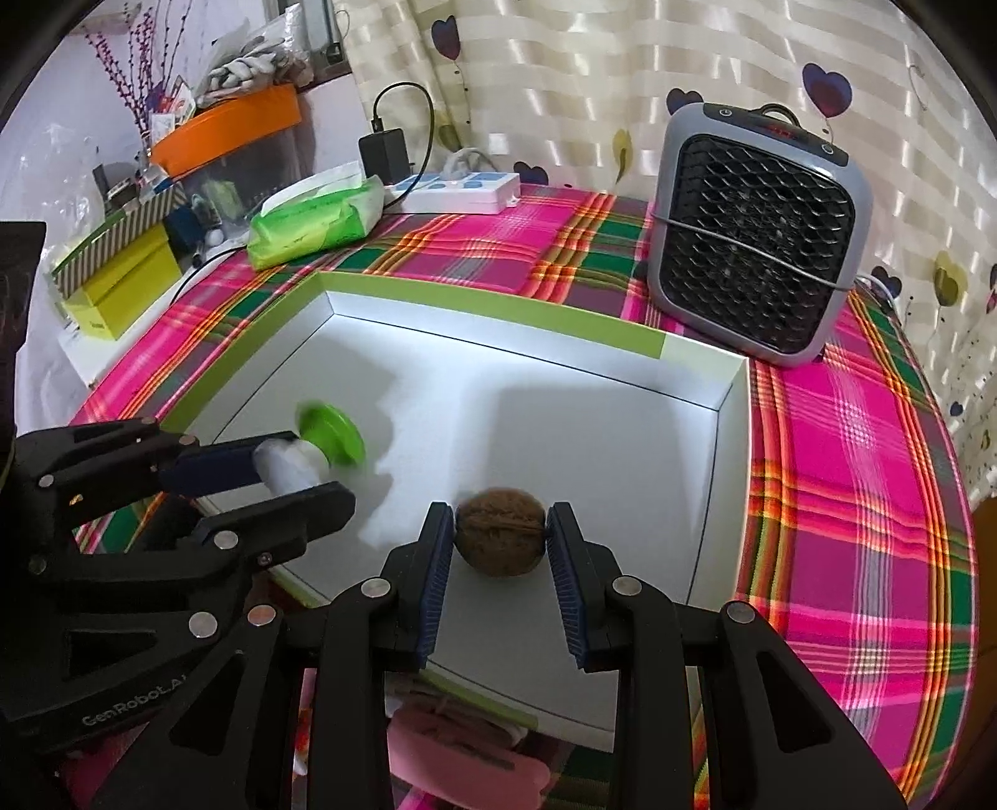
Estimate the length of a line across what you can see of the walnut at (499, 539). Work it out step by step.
Real size ≈ 3.0 cm
Endpoints: (497, 578), (502, 487)
Apparent size = √((502 - 497)² + (578 - 487)²) = 91 px
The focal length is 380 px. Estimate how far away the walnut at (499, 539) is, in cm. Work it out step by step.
Distance = focal length × real size / apparent size = 380 × 3.0 / 91 = 12.5 cm
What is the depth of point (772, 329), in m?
0.16
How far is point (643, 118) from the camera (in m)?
0.28
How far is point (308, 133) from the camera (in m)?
0.45
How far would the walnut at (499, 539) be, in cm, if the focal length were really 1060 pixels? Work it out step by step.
Distance = focal length × real size / apparent size = 1060 × 3.0 / 91 = 34.9 cm
